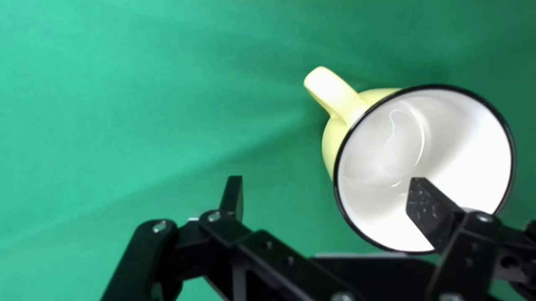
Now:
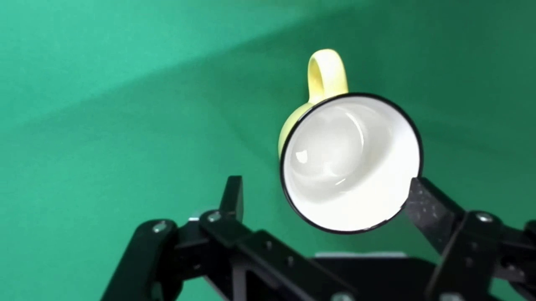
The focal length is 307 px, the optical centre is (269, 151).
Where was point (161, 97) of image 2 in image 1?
[149, 210]
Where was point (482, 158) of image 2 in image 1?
hidden
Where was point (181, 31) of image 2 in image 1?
[164, 148]
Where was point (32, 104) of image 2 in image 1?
[28, 222]
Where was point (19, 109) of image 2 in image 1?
[17, 226]
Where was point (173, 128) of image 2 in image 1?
hidden
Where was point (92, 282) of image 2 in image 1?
out of view
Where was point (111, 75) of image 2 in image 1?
[99, 192]
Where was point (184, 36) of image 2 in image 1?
[167, 153]
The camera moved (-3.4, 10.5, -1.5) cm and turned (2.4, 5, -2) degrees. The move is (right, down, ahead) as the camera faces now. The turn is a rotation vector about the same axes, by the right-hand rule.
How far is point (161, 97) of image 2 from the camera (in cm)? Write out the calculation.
In image 1: (149, 210)
Lens distortion: small
Corrected for the turn = (149, 210) rotated by (-2.4, -5, 2) degrees = (113, 221)
Disparity in y = 221 − 97 = 124 px
Pixels from centre = 221 − 151 = 70 px
Depth = (focal length × move down − pixels from centre × move ahead) ÷ disparity = (307 × 10.5 − 70 × (-1.5)) ÷ 124 = (3223.5 − (-105)) ÷ 124 = 3328.5 ÷ 124 = 26.8 cm
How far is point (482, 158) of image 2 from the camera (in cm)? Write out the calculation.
In image 1: hidden, so can't triangulate
Estimated depth ≈ 29.4 cm
